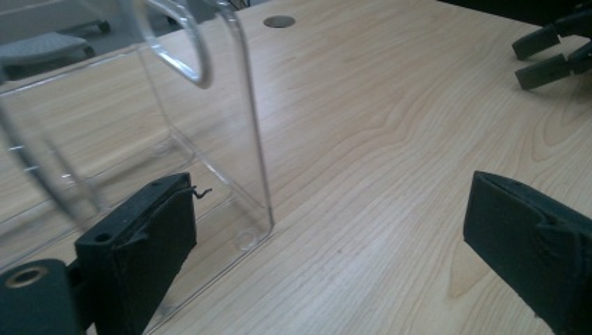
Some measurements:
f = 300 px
How far away from the viewer does the point at column 222, row 217 sit?
(1) 10.2 cm
(2) 21.4 cm
2
Depth reading at the point at column 252, row 300?
(1) 17.4 cm
(2) 30.1 cm
(3) 5.8 cm
(4) 10.1 cm
1
How far is the point at column 543, row 38 from where the picture was taken?
(1) 16.2 cm
(2) 34.3 cm
(3) 7.7 cm
(4) 3.6 cm
2
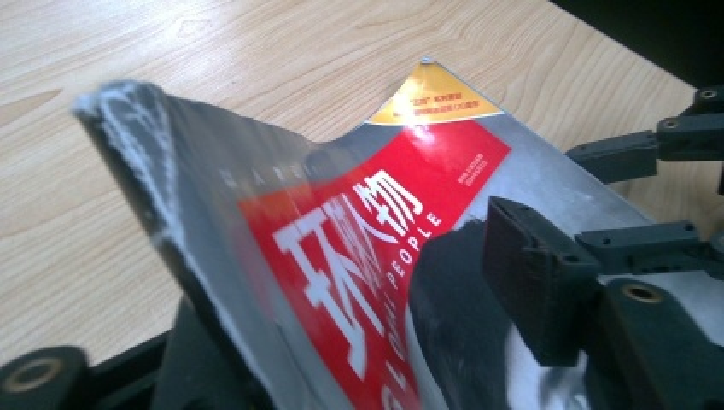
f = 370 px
How far away from the viewer does the point at column 584, row 127 sit?
(1) 10.7 cm
(2) 22.6 cm
2
Depth reading at the point at column 465, row 89?
(1) 8.5 cm
(2) 20.6 cm
(3) 32.2 cm
(4) 13.2 cm
2
How far is the point at column 94, row 345 from where the picture was taken?
(1) 11.9 cm
(2) 18.2 cm
1
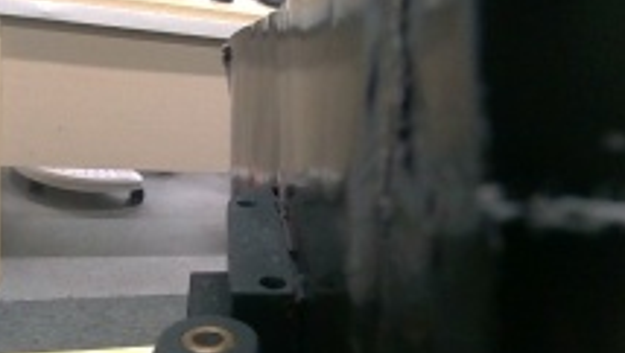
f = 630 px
How far away from the viewer does the point at column 48, row 53 sit?
(1) 312.1 cm
(2) 131.6 cm
(3) 202.7 cm
2
Depth reading at the point at column 24, row 272?
(1) 280.1 cm
(2) 153.0 cm
(3) 83.6 cm
2
How far is the point at column 129, row 196 from where the picture was taken?
(1) 53.8 cm
(2) 27.7 cm
(3) 203.0 cm
(4) 104.5 cm
3
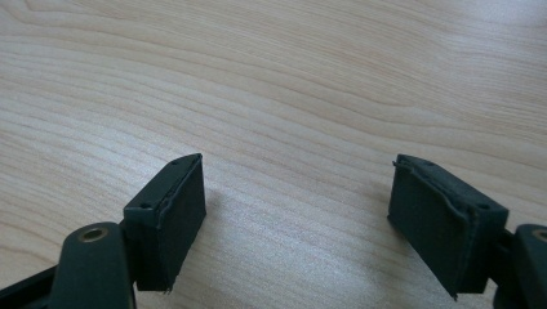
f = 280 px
How far away from the viewer does the point at column 99, row 30 sit?
(1) 7.8 cm
(2) 30.5 cm
(3) 15.4 cm
3
Depth reading at the point at column 41, row 77?
(1) 13.6 cm
(2) 6.7 cm
(3) 19.4 cm
(4) 9.6 cm
1
How far is the point at column 468, row 77 from where the picture was taken?
(1) 21.6 cm
(2) 33.8 cm
(3) 13.8 cm
(4) 8.9 cm
3
